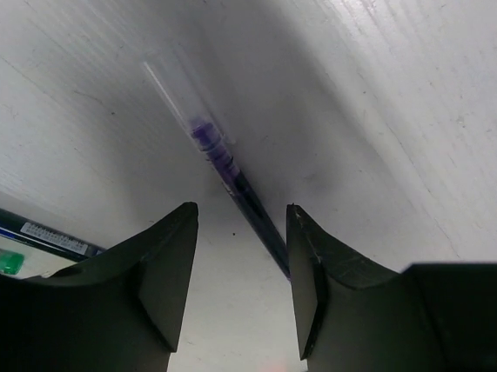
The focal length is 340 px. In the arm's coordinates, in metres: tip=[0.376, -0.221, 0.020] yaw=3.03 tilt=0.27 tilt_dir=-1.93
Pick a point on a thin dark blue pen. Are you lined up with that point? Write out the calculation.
Thin dark blue pen: pixel (233, 176)
Spot straight below the gripper: (239, 199)
Gap right in the image ≈ -0.001 m
Gap up in the image ≈ 0.013 m
Image right, in the arm's axes = (cos(yaw), sin(yaw)) = (cos(3.03), sin(3.03)) = (-0.994, 0.111)
Image up, in the arm's axes = (-sin(yaw), cos(yaw)) = (-0.111, -0.994)
Move = gap right × image right + gap up × image up = -0.001 × (-0.994, 0.111) + 0.013 × (-0.111, -0.994) = (0.000, -0.013) m
Target = tip + move = (0.376, -0.221) + (0.000, -0.013) = (0.376, -0.234) m
Length of the move = √(0.000² + (-0.013)²) = 0.013 m
Lined up (within 0.02 m)? 0.013 < 0.02, so yes
